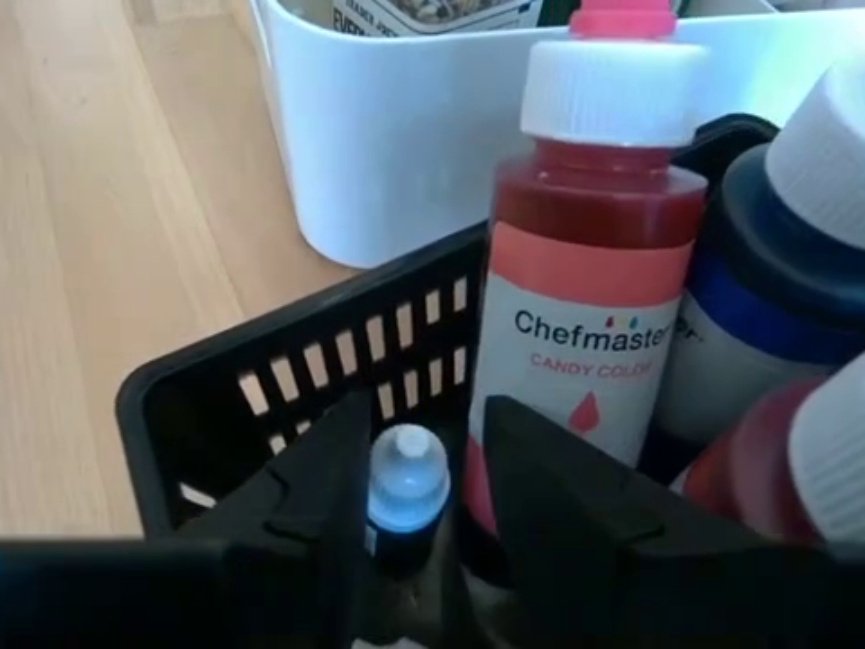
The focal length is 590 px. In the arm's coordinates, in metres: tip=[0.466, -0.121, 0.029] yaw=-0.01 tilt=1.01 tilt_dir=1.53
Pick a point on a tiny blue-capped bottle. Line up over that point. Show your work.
Tiny blue-capped bottle: at (408, 473)
Spot straight below the gripper: (432, 425)
Offset right in the picture ≈ -0.005 m
Offset up in the picture ≈ -0.009 m
Picture right, in the arm's axes = (cos(yaw), sin(yaw)) = (cos(-0.01), sin(-0.01)) = (1.000, -0.010)
Picture up, in the arm's axes = (-sin(yaw), cos(yaw)) = (0.010, 1.000)
Move = offset right * picture right + offset up * picture up = -0.005 * (1.000, -0.010) + (-0.009) * (0.010, 1.000) = (-0.005, -0.009) m
Target = tip + move = (0.466, -0.121) + (-0.005, -0.009) = (0.461, -0.130) m
Length of the move = sqrt((-0.005)^2 + (-0.009)^2) = 0.010 m
Lined up before moving (within 0.02 m)? 0.010 < 0.02, so yes
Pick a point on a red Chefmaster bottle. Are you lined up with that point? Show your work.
Red Chefmaster bottle: at (581, 271)
Spot straight below the gripper: (432, 425)
Offset right in the picture ≈ 0.021 m
Offset up in the picture ≈ 0.012 m
Picture right, in the arm's axes = (cos(yaw), sin(yaw)) = (cos(-0.01), sin(-0.01)) = (1.000, -0.010)
Picture up, in the arm's axes = (-sin(yaw), cos(yaw)) = (0.010, 1.000)
Move = offset right * picture right + offset up * picture up = 0.021 * (1.000, -0.010) + 0.012 * (0.010, 1.000) = (0.021, 0.012) m
Target = tip + move = (0.466, -0.121) + (0.021, 0.012) = (0.487, -0.109) m
Length of the move = sqrt(0.021^2 + 0.012^2) = 0.024 m
Lined up (within 0.02 m)? 0.024 >= 0.02, so no
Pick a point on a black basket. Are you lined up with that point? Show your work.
Black basket: at (271, 406)
Spot straight below the gripper: (432, 425)
Offset right in the picture ≈ -0.031 m
Offset up in the picture ≈ 0.007 m
Picture right, in the arm's axes = (cos(yaw), sin(yaw)) = (cos(-0.01), sin(-0.01)) = (1.000, -0.010)
Picture up, in the arm's axes = (-sin(yaw), cos(yaw)) = (0.010, 1.000)
Move = offset right * picture right + offset up * picture up = -0.031 * (1.000, -0.010) + 0.007 * (0.010, 1.000) = (-0.031, 0.007) m
Target = tip + move = (0.466, -0.121) + (-0.031, 0.007) = (0.435, -0.114) m
Length of the move = sqrt((-0.031)^2 + 0.007^2) = 0.032 m
Lined up (within 0.02 m)? 0.032 >= 0.02, so no
